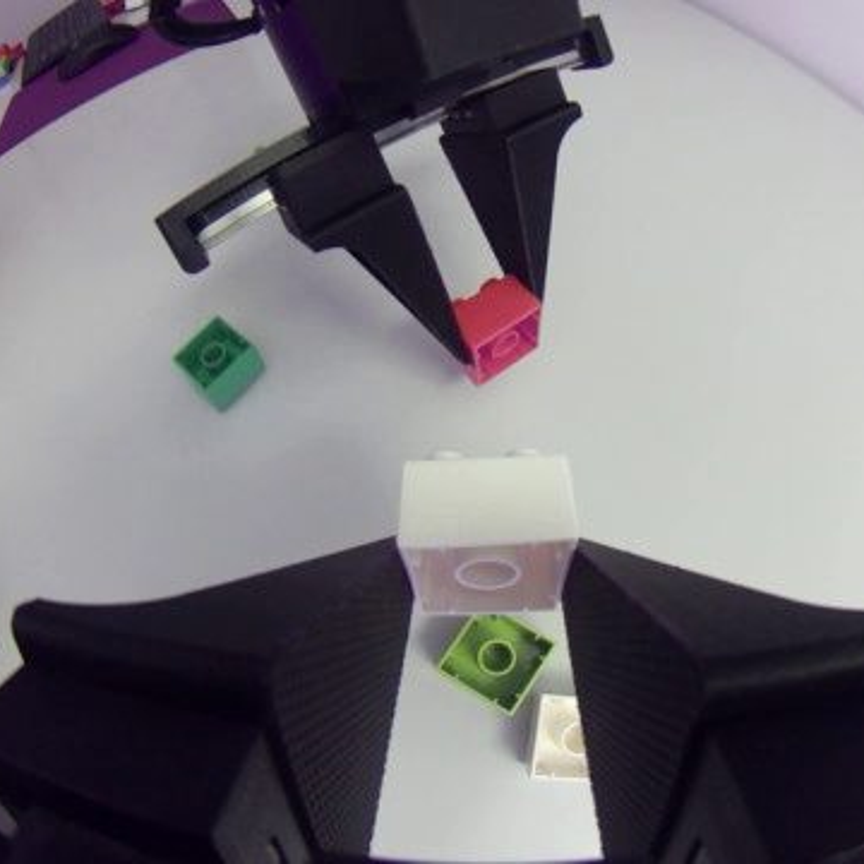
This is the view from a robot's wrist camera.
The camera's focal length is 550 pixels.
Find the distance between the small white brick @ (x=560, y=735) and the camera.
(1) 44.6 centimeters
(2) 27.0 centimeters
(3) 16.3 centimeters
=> 3
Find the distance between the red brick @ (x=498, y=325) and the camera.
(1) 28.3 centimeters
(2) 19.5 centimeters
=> 2
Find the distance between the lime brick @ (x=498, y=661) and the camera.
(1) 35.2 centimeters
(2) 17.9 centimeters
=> 2
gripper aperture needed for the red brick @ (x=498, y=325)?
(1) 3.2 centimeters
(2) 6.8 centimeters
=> 1
